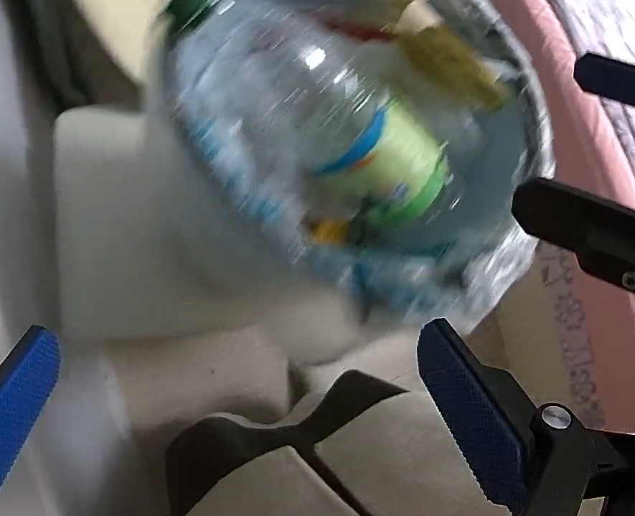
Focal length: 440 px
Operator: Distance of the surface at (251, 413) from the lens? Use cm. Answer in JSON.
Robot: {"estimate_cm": 83.7}
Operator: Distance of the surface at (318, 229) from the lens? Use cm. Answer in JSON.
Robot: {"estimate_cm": 27.7}
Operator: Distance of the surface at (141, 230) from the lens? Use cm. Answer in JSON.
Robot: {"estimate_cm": 47.1}
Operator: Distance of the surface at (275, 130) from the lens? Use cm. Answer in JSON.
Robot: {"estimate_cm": 21.7}
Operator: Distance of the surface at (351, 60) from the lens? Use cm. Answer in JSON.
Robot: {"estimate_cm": 21.4}
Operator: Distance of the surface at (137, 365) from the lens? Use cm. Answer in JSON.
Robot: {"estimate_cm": 78.2}
